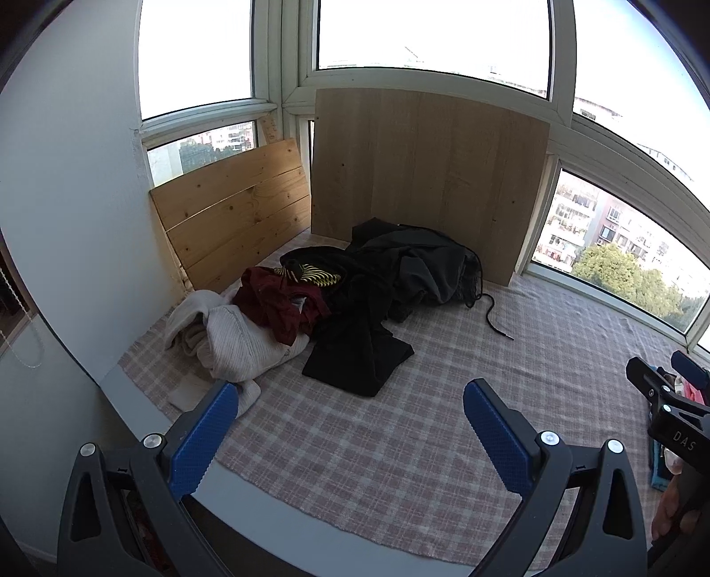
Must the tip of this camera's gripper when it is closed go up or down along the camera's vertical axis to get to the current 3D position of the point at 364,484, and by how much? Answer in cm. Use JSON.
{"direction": "down", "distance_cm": 19.6}

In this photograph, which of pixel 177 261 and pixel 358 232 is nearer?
pixel 177 261

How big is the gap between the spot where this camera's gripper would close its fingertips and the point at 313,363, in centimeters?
30.3

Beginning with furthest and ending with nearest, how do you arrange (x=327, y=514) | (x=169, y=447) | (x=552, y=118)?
(x=552, y=118)
(x=327, y=514)
(x=169, y=447)

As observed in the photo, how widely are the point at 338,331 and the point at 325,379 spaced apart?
0.089 m

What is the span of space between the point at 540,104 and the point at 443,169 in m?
0.289

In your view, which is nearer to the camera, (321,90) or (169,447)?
(169,447)

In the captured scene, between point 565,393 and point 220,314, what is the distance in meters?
0.605

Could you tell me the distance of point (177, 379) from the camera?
15.12 inches

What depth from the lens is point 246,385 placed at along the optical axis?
362mm

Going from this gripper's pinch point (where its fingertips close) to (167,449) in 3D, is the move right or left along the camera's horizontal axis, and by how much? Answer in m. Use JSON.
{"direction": "left", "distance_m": 0.055}

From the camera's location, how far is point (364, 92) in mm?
490

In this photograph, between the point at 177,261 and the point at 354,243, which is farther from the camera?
the point at 354,243

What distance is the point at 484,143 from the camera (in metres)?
0.453

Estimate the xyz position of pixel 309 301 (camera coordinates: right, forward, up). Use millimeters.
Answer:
(-66, 420, -2)

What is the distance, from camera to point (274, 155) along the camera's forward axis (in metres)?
0.618

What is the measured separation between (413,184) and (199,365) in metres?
0.571

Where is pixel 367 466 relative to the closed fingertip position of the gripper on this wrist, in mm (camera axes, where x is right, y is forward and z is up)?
(21, 175, -179)

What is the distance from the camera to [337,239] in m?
0.726

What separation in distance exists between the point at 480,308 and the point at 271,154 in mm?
623

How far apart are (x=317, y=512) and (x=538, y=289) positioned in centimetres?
68.3

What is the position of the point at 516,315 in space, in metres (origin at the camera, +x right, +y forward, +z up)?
(0.358, 0.519, -0.032)

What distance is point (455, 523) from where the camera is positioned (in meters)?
0.238

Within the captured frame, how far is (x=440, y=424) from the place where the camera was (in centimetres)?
35.0

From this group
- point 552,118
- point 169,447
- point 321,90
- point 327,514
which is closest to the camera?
point 169,447

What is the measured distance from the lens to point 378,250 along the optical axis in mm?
544

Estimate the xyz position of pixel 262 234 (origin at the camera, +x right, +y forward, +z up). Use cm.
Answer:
(-22.1, 63.4, 16.2)
